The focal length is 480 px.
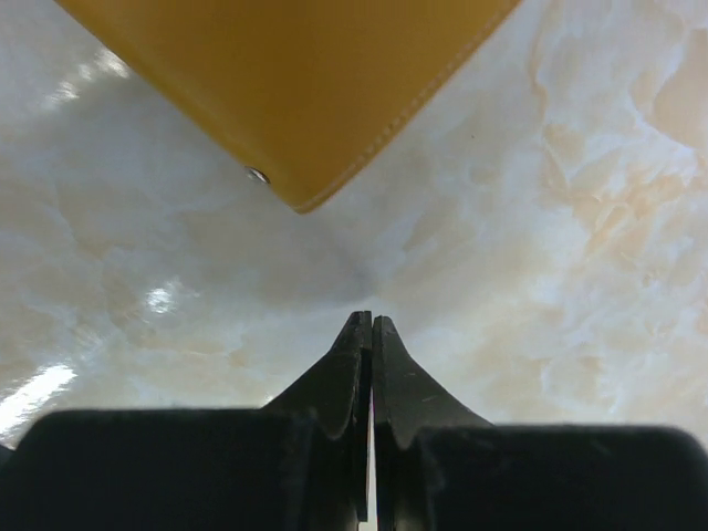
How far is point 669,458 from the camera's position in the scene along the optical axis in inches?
1.20

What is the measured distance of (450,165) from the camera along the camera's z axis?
14.3 cm

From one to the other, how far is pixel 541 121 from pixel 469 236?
0.138 feet

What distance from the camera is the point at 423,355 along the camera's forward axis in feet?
0.60

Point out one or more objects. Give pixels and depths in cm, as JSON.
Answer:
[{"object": "tan card holder", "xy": [302, 77], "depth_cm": 11.2}, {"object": "table", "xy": [612, 277], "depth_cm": 19.4}]

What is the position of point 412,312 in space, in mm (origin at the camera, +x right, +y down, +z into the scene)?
(21, 17, 169)

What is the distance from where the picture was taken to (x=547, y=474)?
30 mm

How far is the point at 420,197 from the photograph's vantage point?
14.5cm

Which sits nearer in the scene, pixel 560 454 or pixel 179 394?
pixel 560 454

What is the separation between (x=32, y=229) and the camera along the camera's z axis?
4.58 inches

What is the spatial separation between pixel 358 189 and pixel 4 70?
0.08 meters

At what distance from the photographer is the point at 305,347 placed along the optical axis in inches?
6.37

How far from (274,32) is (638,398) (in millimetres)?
262

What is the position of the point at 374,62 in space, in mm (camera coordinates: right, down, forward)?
(5, -49, 115)

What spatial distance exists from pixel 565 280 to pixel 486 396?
0.06 m

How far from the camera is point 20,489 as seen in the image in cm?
3.1

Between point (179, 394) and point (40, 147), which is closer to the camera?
point (40, 147)

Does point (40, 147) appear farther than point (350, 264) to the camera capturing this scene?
No
